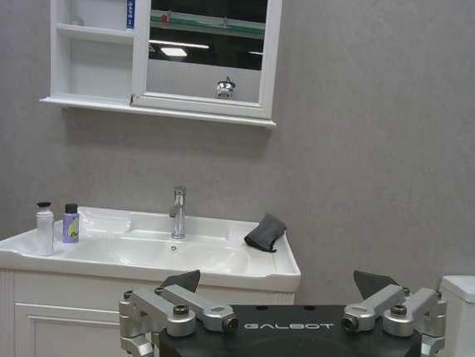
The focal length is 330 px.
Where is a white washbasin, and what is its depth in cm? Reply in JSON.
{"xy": [122, 243], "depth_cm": 113.3}
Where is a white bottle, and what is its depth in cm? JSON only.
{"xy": [45, 215], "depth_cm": 87.0}
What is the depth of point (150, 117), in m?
1.219
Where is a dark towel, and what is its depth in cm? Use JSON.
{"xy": [270, 229], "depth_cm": 120.6}
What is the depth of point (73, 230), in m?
1.019
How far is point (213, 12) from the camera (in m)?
1.085
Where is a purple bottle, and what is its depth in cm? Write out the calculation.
Pixel: (71, 218)
Endpoints: (71, 203), (71, 242)
Size in the image = 242 - 203 = 39 px
Real size: about 12.5 cm
Depth = focal length * real size / size in the image = 330 * 12.5 / 39 = 105.8 cm
